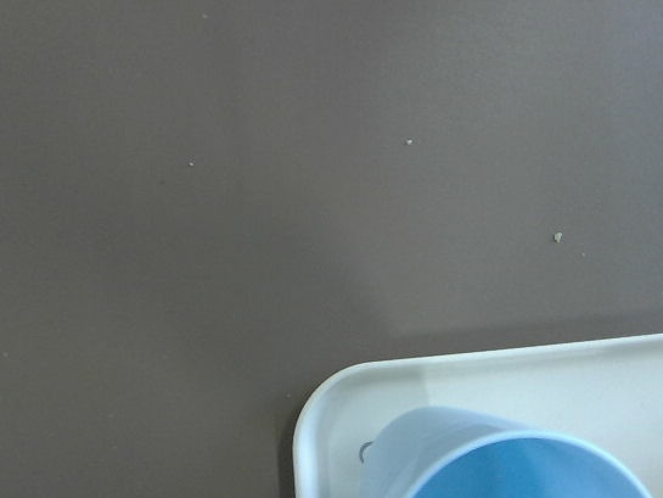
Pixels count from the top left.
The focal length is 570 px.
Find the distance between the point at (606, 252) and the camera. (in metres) about 0.267 m
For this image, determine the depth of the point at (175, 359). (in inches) about 9.5 in
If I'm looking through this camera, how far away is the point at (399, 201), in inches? about 10.1 in
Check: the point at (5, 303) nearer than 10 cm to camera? no
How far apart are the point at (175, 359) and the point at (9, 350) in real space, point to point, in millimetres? about 68 mm
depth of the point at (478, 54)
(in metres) about 0.266 m
